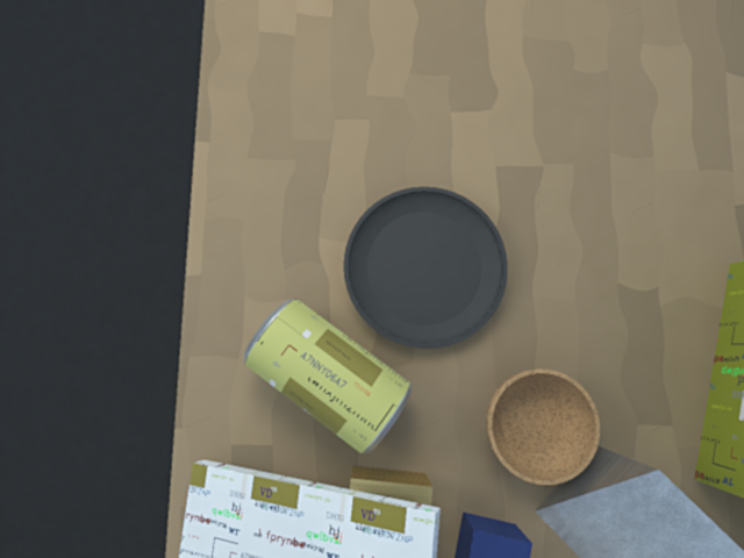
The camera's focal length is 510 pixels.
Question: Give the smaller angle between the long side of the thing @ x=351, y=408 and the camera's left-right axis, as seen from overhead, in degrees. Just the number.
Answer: 36

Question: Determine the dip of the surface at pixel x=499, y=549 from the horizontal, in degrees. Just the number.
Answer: 0

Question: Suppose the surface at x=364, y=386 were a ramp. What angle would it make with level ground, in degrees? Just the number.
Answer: 20

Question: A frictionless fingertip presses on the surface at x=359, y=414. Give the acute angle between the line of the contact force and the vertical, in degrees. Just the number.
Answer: 13

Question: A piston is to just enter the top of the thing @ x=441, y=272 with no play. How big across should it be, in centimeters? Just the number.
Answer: 13

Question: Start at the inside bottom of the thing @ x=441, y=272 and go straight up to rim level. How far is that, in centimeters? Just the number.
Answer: 1

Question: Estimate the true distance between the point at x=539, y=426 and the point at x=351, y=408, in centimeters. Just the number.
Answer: 17

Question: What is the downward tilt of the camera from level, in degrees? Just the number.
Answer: 82

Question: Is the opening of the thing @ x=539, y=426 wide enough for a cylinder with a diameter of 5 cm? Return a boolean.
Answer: True

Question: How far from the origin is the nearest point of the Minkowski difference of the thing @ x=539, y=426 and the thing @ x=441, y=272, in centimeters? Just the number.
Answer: 5

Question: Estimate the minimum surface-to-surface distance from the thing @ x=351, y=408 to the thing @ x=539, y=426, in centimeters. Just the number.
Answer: 6

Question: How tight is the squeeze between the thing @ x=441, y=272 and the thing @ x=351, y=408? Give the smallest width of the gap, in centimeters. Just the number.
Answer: 2

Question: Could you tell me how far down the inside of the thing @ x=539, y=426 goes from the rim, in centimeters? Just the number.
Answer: 3

